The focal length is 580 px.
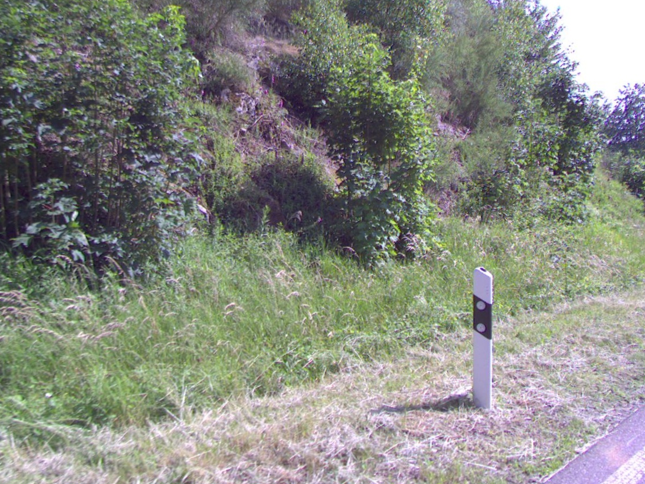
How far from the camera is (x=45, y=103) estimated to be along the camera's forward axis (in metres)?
4.89

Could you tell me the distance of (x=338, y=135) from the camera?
30.7 ft

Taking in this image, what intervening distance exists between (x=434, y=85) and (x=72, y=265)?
38.1ft

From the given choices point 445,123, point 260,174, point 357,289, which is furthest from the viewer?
point 445,123

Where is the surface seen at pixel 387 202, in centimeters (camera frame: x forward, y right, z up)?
(882, 96, 58)

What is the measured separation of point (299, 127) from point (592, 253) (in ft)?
21.2

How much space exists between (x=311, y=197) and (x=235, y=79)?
275 centimetres

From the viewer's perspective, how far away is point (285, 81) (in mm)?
12160

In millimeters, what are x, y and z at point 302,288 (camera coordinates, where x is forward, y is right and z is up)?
(6884, -245, -518)

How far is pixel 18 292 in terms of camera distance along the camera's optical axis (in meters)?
4.83

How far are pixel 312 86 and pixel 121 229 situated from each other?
22.5 feet

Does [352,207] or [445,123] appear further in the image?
[445,123]

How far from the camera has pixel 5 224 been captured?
522cm

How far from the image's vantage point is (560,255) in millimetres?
10531

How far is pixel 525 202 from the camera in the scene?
43.1ft

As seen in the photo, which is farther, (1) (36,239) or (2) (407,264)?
(2) (407,264)

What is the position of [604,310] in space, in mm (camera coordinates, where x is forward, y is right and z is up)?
(8286, 3691, -852)

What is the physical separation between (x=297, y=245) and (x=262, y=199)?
3.80ft

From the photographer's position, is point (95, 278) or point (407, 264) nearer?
point (95, 278)

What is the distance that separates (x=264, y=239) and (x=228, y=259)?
40.9 inches

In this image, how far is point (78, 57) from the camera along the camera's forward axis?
503cm

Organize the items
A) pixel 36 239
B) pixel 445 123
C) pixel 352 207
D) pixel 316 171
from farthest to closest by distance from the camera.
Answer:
pixel 445 123
pixel 316 171
pixel 352 207
pixel 36 239

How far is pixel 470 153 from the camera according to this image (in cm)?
1334
